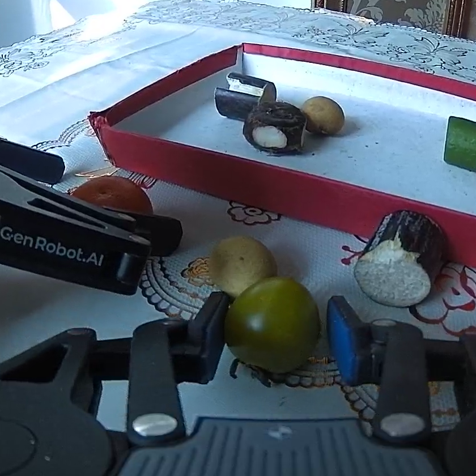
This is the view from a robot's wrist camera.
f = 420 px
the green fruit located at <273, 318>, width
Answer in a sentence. That'd be about 2.9 cm.
